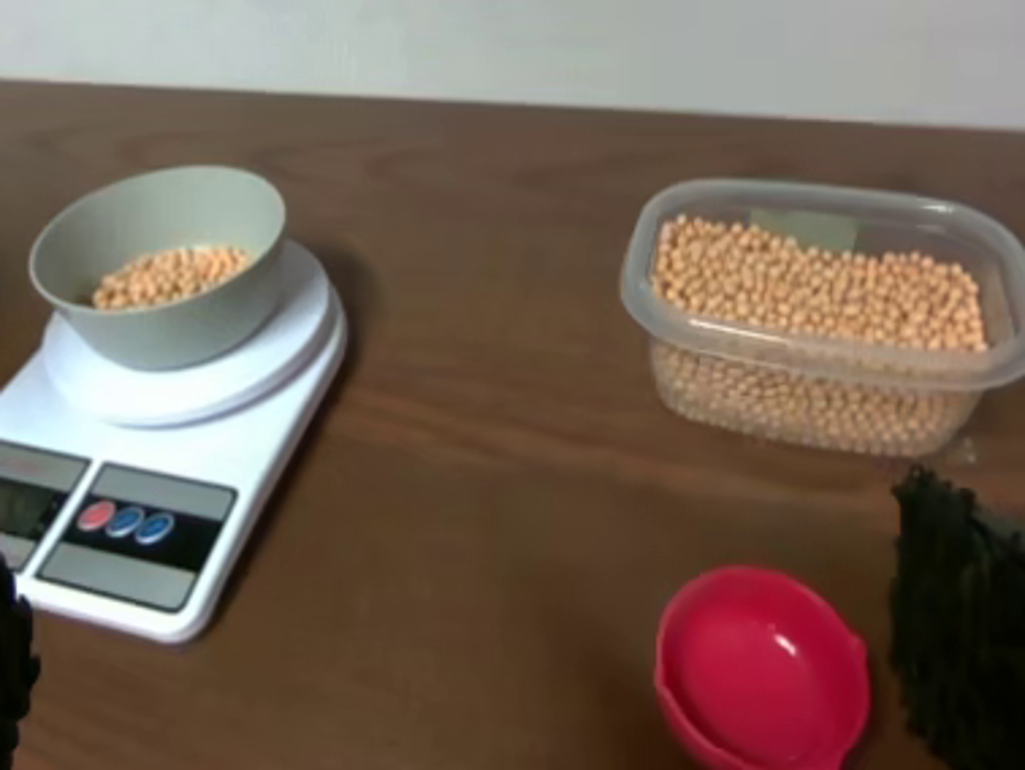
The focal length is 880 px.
### is the bowl at (x=183, y=204) thinner than 300mm across
Yes.

### What's farther from the viewpoint: the bowl at (x=183, y=204) or the scale?
The bowl.

